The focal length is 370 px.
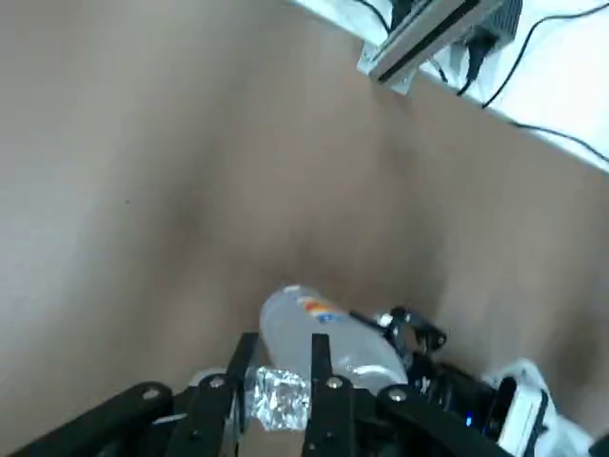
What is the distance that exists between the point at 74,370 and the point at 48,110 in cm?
28.6

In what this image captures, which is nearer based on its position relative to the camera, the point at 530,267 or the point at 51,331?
the point at 51,331

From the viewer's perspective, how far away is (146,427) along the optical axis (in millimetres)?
97

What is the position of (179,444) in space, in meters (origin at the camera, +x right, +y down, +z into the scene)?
(-0.026, 0.044, 0.076)

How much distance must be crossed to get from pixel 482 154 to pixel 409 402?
0.516 m

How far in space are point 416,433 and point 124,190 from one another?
0.413 metres

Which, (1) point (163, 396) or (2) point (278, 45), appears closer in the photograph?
(1) point (163, 396)

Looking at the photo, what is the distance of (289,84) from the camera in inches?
18.14

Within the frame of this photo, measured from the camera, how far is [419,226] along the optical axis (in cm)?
51.0

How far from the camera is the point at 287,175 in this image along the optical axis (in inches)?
18.20

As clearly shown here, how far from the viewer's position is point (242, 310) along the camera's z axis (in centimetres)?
45.1

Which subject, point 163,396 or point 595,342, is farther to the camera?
point 595,342

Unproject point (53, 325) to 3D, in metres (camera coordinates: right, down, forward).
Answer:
(-0.276, 0.100, 0.400)

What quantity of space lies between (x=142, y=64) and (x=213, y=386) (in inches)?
16.73

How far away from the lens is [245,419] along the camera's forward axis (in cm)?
12.9

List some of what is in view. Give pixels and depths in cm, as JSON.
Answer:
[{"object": "ice cube", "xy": [278, 398], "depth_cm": 14.7}]

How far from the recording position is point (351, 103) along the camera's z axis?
481mm

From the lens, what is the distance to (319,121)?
471 mm
